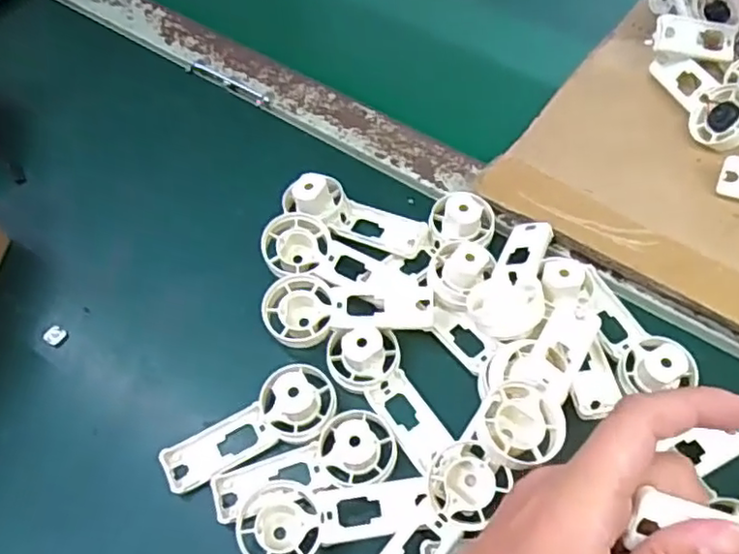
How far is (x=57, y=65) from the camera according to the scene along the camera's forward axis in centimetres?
49.1

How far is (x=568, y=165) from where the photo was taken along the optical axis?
422 millimetres

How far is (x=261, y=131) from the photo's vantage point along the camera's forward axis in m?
0.463

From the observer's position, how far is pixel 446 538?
298mm

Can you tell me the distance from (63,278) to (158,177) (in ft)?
0.293

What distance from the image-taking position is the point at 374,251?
1.291ft

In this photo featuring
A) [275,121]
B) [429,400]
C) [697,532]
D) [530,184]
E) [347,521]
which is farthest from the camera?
[275,121]

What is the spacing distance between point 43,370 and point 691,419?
1.082 ft

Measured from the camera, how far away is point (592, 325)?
32.8 centimetres

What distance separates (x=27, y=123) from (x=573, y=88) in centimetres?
38.5

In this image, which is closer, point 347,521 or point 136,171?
point 347,521

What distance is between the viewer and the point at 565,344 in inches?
12.62

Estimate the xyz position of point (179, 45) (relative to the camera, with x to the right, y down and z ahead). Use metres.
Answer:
(-0.147, -0.181, 0.515)

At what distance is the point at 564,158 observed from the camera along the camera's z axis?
1.397 feet

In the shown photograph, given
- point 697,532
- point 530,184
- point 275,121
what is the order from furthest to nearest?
point 275,121 → point 530,184 → point 697,532

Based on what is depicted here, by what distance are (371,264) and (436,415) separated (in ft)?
0.308

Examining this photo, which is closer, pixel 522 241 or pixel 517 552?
pixel 517 552

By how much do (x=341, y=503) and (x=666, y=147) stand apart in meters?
0.307

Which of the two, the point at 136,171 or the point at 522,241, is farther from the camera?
the point at 136,171

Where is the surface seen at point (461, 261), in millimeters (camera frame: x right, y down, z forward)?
(51, -9, 360)

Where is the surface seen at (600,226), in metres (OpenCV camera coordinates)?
(0.140, -0.031, 0.390)

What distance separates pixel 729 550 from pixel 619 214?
22.7cm

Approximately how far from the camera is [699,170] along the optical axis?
411 millimetres
